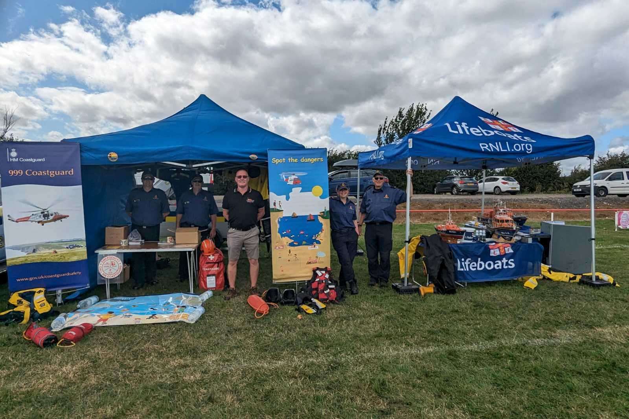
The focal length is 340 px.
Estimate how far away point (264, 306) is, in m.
4.04
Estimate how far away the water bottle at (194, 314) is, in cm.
386.9
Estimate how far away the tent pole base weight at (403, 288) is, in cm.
473.0
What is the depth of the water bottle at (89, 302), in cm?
424.2
